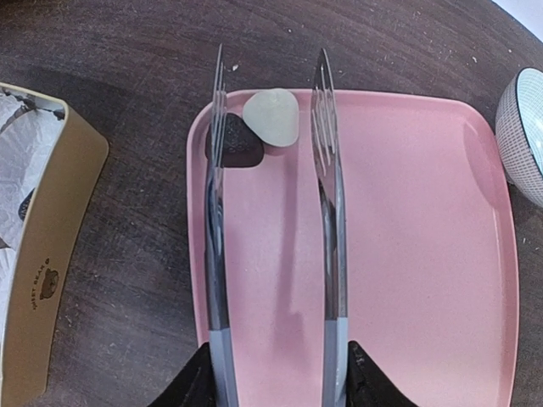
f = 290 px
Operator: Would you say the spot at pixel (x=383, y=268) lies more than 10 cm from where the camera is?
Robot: Yes
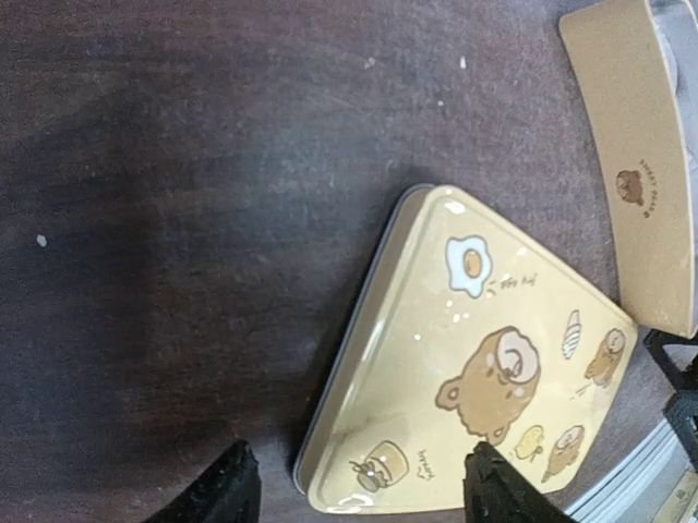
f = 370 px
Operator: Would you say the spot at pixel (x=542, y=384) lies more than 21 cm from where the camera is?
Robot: No
